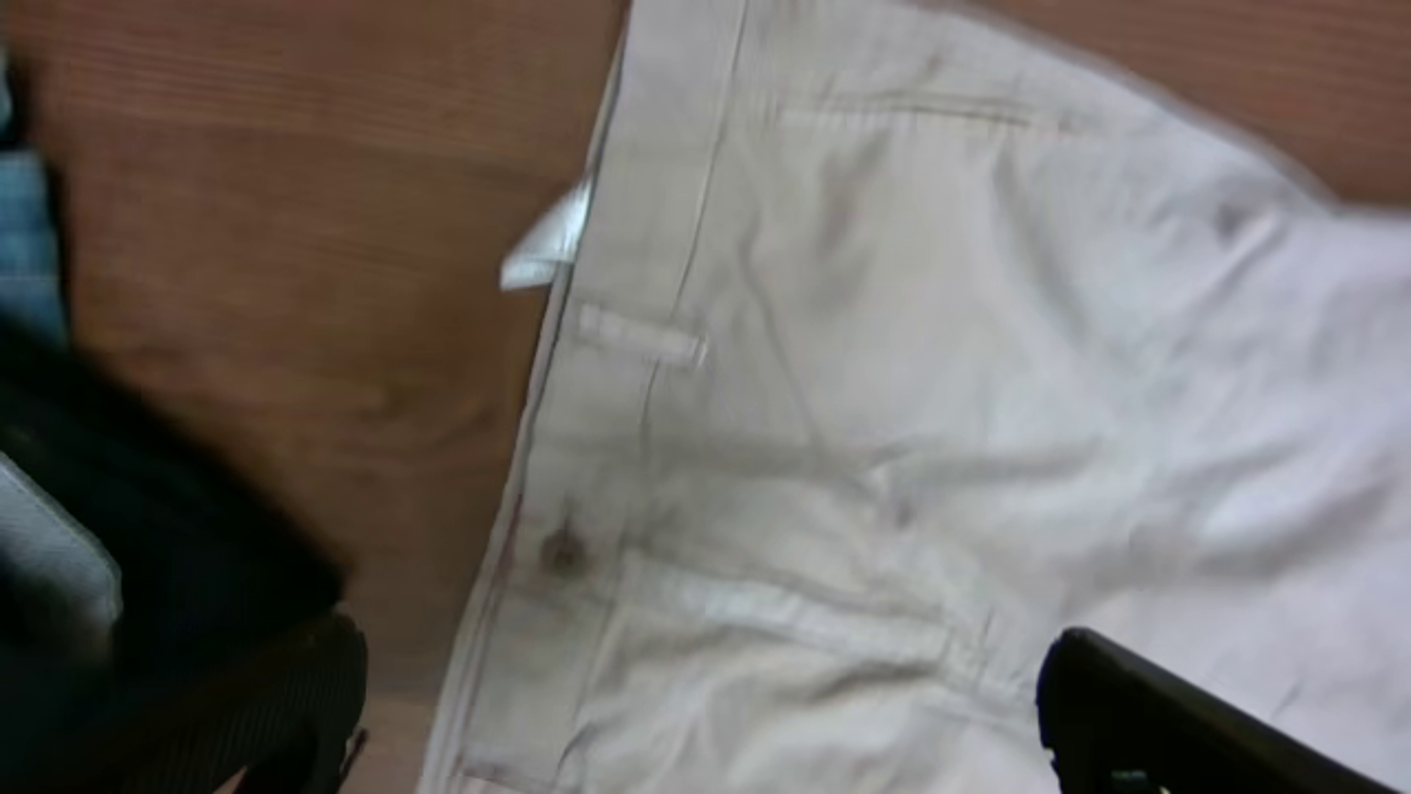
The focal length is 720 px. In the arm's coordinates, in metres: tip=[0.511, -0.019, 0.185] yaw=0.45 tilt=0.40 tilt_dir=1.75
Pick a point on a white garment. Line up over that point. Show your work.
White garment: pixel (973, 387)
Going straight down, the gripper lands at: (650, 451)
Gap right in the image ≈ 0.133 m
Gap up in the image ≈ 0.027 m
Image right, in the arm's axes = (cos(yaw), sin(yaw)) = (cos(0.45), sin(0.45)) = (0.900, 0.435)
Image up, in the arm's axes = (-sin(yaw), cos(yaw)) = (-0.435, 0.900)
Move = gap right × image right + gap up × image up = 0.133 × (0.900, 0.435) + 0.027 × (-0.435, 0.900) = (0.108, 0.082) m
Goal = tip + move = (0.511, -0.019) + (0.108, 0.082) = (0.619, 0.063) m
Length of the move = √(0.108² + 0.082²) = 0.136 m
Lined up to begin with (within 0.02 m)? 0.136 ≥ 0.02, so no
